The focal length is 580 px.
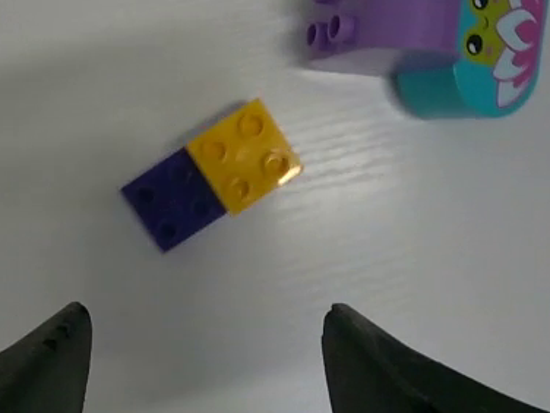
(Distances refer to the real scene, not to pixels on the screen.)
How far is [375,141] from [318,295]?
0.068 m

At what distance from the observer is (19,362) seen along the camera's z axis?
9.6 centimetres

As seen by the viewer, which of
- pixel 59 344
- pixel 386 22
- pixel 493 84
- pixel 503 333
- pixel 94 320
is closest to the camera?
pixel 59 344

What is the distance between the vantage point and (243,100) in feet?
0.767

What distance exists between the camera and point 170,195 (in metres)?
0.225

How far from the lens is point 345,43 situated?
19.7 centimetres

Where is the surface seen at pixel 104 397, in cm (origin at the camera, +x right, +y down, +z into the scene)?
(-7.3, 8.2, 23.8)

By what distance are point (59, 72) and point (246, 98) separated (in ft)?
0.247

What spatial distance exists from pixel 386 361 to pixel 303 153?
0.146m

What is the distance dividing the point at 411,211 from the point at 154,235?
4.26 inches

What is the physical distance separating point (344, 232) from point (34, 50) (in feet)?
0.477

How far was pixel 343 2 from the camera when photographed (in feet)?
0.660

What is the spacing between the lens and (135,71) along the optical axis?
0.741 feet

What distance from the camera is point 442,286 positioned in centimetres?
25.5

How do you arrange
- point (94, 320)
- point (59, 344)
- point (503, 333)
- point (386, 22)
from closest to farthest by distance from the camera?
point (59, 344) < point (386, 22) < point (94, 320) < point (503, 333)

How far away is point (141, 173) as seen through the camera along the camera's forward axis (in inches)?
9.06

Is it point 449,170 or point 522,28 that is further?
point 449,170

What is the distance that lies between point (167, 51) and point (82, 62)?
34 millimetres

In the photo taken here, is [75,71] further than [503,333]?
No

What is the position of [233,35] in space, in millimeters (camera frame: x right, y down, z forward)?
(-17, -68, 230)

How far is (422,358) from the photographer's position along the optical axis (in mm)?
106

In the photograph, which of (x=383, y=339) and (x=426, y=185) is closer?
(x=383, y=339)

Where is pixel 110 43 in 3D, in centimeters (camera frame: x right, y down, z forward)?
(-6.5, -6.4, 22.3)
